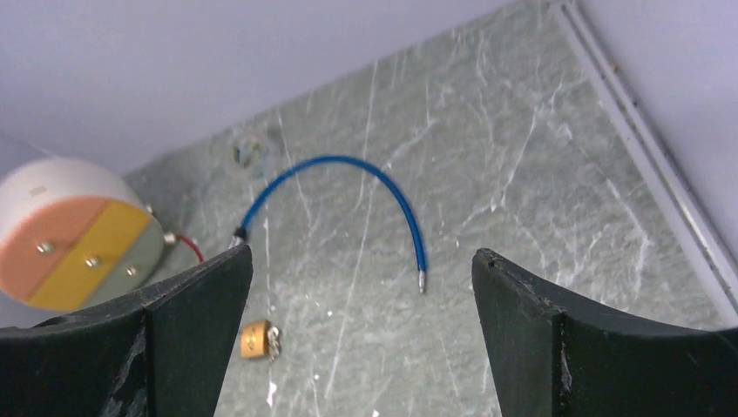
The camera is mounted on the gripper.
Please report the distance between the lens and the point at (402, 104). A rough figure will do. -> 71cm
Give me the depth of the point at (212, 319). A rough figure will do. -> 11cm
Please tell me the depth of the point at (628, 178) as seen from the camera. A rough figure will do. -> 50cm
Please compute the straight-line distance between the point at (667, 62) and the point at (372, 225). A rough figure will do. -> 46cm
am i right that the point at (484, 386) is further from camera than the point at (372, 225) -> No
